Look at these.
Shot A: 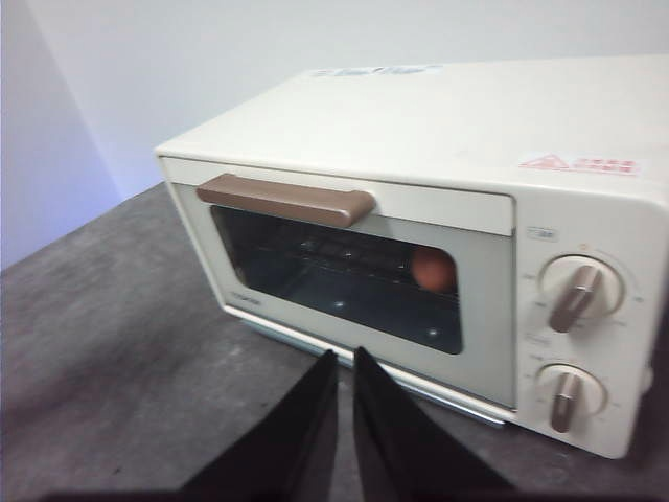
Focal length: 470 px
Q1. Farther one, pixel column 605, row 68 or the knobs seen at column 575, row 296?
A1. Pixel column 605, row 68.

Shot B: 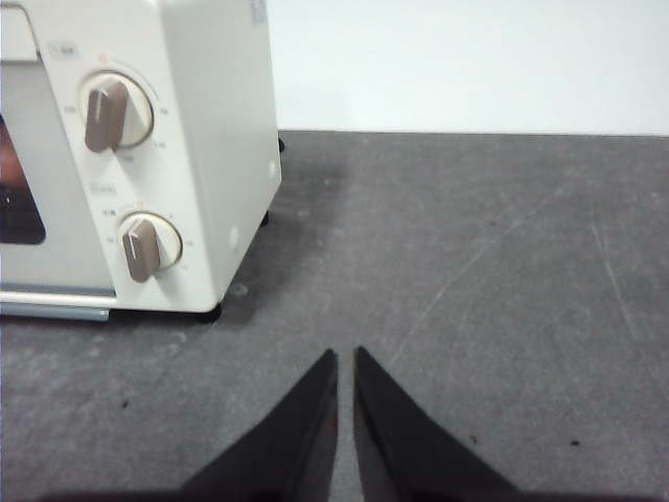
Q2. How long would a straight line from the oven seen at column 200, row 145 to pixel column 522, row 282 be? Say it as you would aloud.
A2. Twenty-six centimetres.

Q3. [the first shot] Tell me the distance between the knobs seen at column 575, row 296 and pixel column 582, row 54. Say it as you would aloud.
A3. Thirty-nine centimetres.

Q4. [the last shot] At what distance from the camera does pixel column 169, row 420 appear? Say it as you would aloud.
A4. Twenty-six centimetres.

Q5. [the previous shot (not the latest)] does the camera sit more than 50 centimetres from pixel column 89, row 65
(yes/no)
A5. Yes.

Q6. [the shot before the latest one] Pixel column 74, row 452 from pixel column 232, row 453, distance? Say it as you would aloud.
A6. Forty-one centimetres.

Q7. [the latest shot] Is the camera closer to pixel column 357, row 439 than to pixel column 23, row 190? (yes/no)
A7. Yes.

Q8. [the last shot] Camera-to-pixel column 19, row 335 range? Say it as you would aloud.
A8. Thirty-two centimetres.

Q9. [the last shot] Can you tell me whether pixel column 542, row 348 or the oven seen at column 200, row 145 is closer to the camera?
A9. The oven seen at column 200, row 145.

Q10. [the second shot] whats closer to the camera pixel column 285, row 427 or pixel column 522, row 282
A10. Pixel column 285, row 427.

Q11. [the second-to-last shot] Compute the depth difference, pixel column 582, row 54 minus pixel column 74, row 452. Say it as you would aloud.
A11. Nine centimetres.

